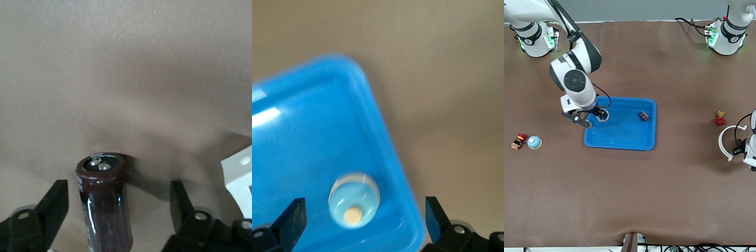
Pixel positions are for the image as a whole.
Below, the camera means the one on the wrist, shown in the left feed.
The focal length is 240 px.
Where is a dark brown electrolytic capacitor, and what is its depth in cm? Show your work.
Location: (103, 204)
Opposite edges: (82, 205), (126, 202)
Apparent span = √((126 - 82)² + (205 - 202)²) = 44 px
Actual span ≈ 2.6 cm
Depth = focal length · actual span / apparent span = 240 · 2.6 / 44 = 14.2 cm
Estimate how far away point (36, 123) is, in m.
0.161
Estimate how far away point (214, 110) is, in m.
0.137
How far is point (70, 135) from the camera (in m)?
0.159
